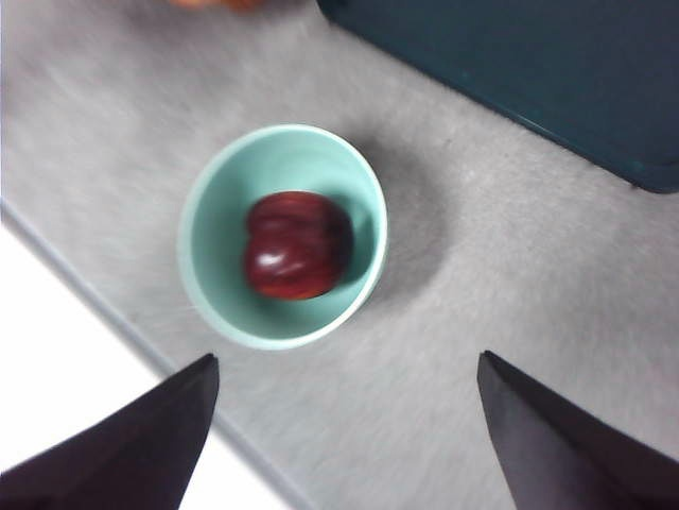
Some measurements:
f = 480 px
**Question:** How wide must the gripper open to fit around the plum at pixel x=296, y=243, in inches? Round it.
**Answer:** about 2 inches

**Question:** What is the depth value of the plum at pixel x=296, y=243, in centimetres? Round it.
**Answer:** about 26 centimetres

